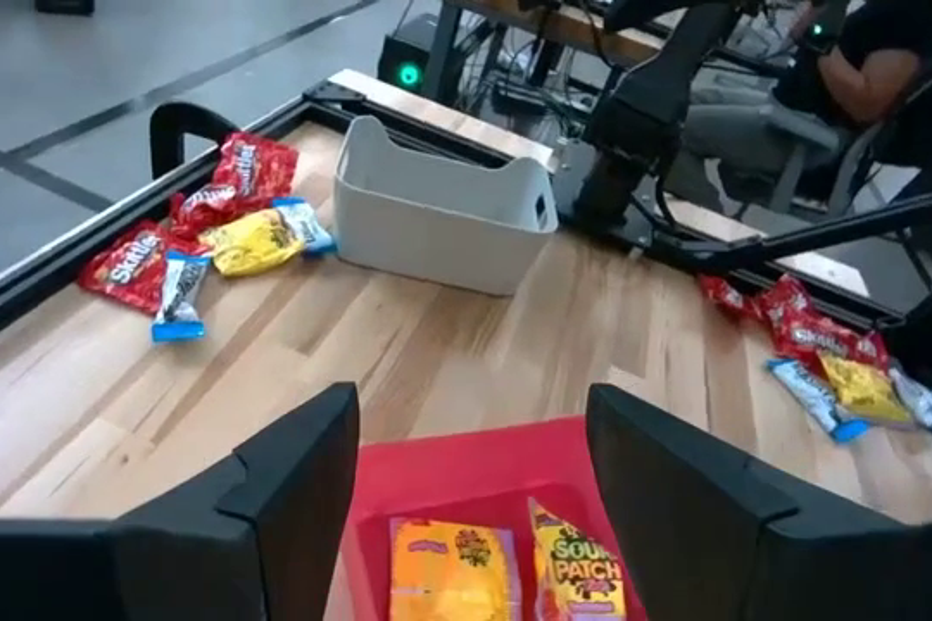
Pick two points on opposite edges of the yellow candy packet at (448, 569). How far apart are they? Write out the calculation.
Real size ≈ 7.4 cm
Edges: (392, 569), (516, 569)
Apparent size = 516 - 392 = 124 px
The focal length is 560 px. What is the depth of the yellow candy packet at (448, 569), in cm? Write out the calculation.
Distance from the camera = focal length · real size / apparent size = 560 · 7.4 / 124 = 33.4 cm
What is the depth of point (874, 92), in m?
1.515
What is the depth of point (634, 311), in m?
0.558
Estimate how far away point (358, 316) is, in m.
0.460
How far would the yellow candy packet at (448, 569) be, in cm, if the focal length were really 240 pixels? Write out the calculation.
Distance from the camera = focal length · real size / apparent size = 240 · 7.4 / 124 = 14.3 cm
